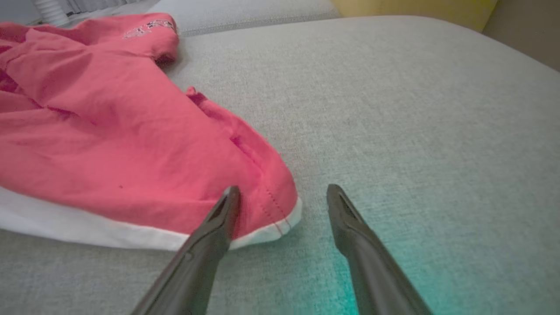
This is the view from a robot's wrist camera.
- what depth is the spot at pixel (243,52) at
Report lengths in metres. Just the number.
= 0.242
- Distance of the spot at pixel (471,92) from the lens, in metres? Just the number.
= 0.176
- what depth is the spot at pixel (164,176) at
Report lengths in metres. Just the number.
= 0.114
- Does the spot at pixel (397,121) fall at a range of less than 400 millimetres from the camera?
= yes
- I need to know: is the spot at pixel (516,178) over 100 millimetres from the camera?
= yes
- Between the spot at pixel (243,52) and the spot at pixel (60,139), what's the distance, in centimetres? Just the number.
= 18.7
